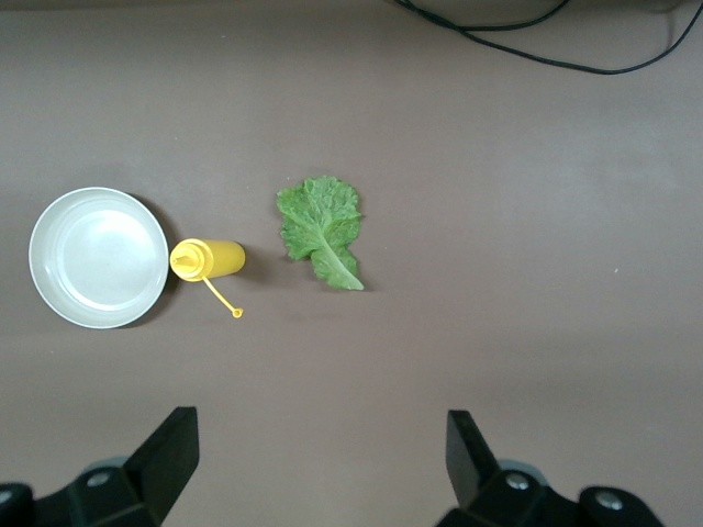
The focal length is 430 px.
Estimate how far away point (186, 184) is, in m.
0.604
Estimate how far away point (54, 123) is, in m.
0.604
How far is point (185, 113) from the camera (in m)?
0.598
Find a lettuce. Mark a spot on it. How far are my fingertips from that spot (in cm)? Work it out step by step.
Where the fingertips would meet: at (326, 419), depth ≈ 16.4 cm
Lettuce: at (321, 228), depth ≈ 58.0 cm
Ahead = object depth − fingertip depth = 58.0 − 16.4 = 41.6 cm
Right of the fingertips ≈ -3.4 cm
Down from the fingertips ≈ -10.9 cm
Straight-line distance = √(ahead² + right² + down²) = √(41.6² + (-3.4)² + (-10.9)²) = 43.1 cm
